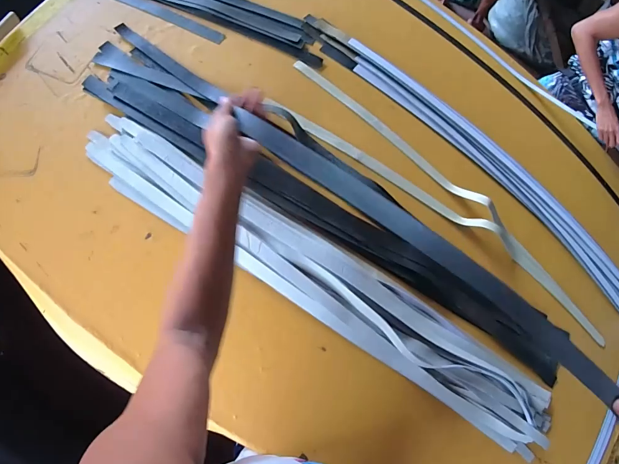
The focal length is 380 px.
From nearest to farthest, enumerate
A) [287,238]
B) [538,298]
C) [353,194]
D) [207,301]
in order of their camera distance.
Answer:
1. [207,301]
2. [353,194]
3. [287,238]
4. [538,298]

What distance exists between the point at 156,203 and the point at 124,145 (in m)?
0.130

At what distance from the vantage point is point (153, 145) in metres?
0.637

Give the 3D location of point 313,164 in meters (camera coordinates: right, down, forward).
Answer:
(0.005, -0.088, 0.494)

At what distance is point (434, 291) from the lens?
68.7cm

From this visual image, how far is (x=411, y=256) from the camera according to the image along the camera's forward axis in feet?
2.314

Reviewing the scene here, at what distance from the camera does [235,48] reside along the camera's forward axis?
73.5cm

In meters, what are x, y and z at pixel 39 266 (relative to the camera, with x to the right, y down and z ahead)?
(-0.469, 0.062, 0.543)

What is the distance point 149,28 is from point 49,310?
61.6cm

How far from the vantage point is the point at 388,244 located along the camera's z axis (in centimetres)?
70.1

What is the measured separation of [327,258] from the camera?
0.656m

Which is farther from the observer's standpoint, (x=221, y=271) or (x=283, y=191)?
(x=283, y=191)

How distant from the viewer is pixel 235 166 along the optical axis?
0.478m

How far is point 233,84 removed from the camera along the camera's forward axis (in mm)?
714

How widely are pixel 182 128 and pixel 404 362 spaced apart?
58.3 cm

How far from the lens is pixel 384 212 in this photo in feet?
1.589

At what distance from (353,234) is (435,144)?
0.297 meters

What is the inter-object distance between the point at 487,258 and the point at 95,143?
0.815 metres

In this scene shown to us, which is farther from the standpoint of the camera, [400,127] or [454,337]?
[400,127]

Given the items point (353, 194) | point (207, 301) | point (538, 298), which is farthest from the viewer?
point (538, 298)

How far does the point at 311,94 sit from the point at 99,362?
2.168 ft

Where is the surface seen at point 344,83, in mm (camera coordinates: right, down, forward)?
(78, -319, 779)

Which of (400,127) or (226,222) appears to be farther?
(400,127)
